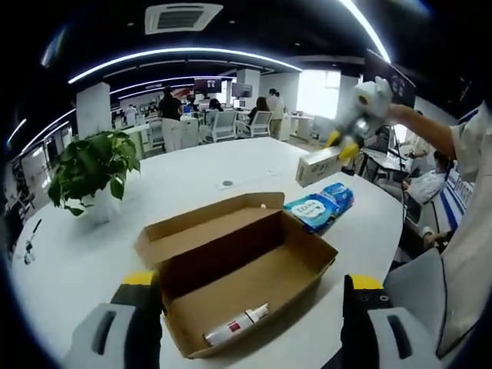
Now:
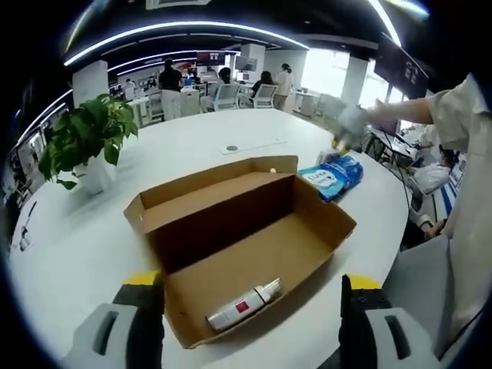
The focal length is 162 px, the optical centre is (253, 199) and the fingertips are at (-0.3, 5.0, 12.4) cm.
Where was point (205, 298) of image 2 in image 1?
[203, 320]
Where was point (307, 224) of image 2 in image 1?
[294, 255]
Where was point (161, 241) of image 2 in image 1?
[165, 271]
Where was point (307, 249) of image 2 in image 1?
[293, 277]
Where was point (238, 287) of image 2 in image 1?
[232, 311]
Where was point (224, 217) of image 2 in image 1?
[220, 251]
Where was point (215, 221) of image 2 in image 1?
[212, 254]
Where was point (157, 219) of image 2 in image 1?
[162, 252]
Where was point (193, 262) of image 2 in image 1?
[193, 289]
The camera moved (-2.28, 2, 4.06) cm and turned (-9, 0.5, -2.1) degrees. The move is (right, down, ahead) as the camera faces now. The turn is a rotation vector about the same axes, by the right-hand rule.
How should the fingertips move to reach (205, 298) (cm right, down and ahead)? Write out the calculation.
In image 1: (203, 320)
Lens distortion: too large to triangulate
Depth ≈ 20.4 cm
Right of the camera ≈ -7.2 cm
Down from the camera ≈ 14.8 cm
Offset = (right, down, depth) - fingertips = (-7.2, 14.8, 20.4) - (-0.3, 5.0, 12.4) = (-6.9, 9.8, 8.0) cm
Between the fingers? no
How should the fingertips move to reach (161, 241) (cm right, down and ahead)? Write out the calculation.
In image 1: (165, 271)
Lens distortion: too large to triangulate
Depth ≈ 19.9 cm
Right of the camera ≈ -13.2 cm
Down from the camera ≈ 6.0 cm
Offset = (right, down, depth) - fingertips = (-13.2, 6.0, 19.9) - (-0.3, 5.0, 12.4) = (-12.9, 1.0, 7.5) cm
Between the fingers? no
